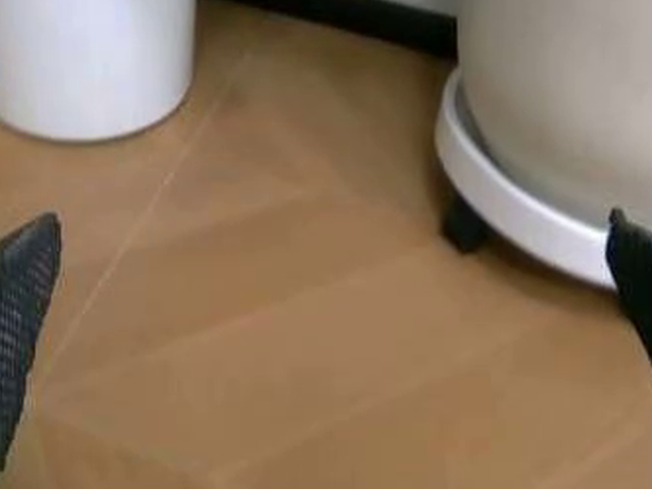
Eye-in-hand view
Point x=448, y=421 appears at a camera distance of 67.3 cm.
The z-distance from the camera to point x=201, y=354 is 67.7 cm.
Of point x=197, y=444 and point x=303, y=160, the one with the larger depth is point x=303, y=160.
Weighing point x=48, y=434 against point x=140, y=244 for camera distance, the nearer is point x=48, y=434.
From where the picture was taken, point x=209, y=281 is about 74.8 cm away.
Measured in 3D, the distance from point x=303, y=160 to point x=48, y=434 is 47.8 cm.
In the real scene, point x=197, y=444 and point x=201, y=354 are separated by 9.0 cm, point to point.
